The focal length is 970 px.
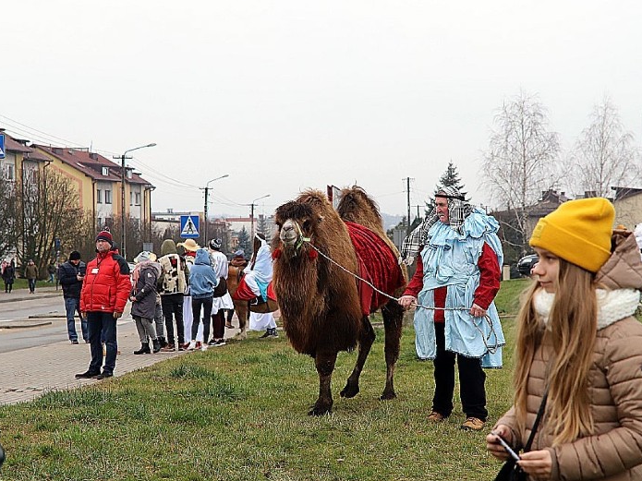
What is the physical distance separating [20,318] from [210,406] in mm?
25083

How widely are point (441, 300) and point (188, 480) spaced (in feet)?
10.6

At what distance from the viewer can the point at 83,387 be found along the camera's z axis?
1222 cm

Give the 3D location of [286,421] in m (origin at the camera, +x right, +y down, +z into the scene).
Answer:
(-0.34, 1.79, 9.59)

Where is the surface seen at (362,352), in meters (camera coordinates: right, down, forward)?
(0.49, 1.32, 11.45)

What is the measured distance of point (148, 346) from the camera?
745 inches

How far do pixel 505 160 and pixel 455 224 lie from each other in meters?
50.7

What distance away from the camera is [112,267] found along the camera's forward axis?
13789mm

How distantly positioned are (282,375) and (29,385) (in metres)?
3.59

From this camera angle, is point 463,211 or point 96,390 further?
point 96,390

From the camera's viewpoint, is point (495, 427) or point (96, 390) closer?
point (495, 427)

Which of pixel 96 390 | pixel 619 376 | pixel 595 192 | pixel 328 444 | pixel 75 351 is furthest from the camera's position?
pixel 595 192

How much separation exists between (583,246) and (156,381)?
32.7 ft

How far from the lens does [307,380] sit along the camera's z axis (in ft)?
41.8

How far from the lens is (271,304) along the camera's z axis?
63.0 ft

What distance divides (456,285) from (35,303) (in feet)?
131

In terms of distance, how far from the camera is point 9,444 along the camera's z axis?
850 cm

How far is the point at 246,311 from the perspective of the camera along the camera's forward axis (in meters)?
21.4

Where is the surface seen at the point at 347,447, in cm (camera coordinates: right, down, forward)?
(23, 180, 841)

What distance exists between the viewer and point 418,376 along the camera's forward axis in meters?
13.2

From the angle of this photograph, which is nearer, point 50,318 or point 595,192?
point 50,318

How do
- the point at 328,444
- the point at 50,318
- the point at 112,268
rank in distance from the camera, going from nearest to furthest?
the point at 328,444 < the point at 112,268 < the point at 50,318

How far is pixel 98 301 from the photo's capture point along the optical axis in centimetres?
1352
